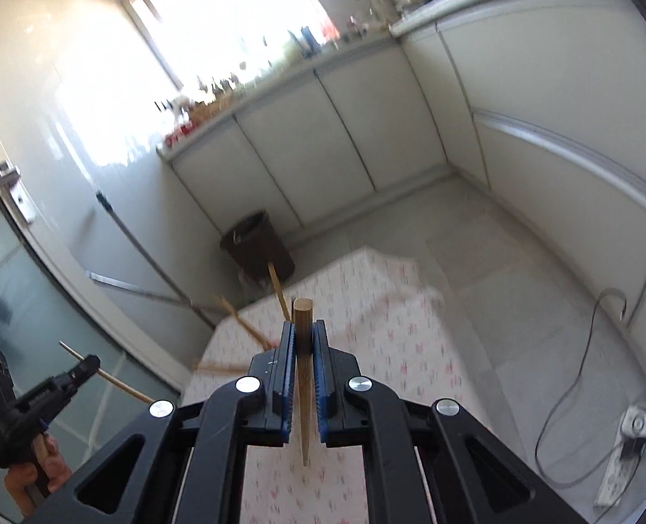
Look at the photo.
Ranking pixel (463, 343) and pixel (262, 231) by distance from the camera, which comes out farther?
Pixel (262, 231)
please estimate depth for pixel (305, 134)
44.9 inches
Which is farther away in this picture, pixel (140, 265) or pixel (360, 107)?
Pixel (360, 107)
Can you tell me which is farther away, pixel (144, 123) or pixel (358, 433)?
Pixel (144, 123)
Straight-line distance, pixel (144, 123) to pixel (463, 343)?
62.6 inches
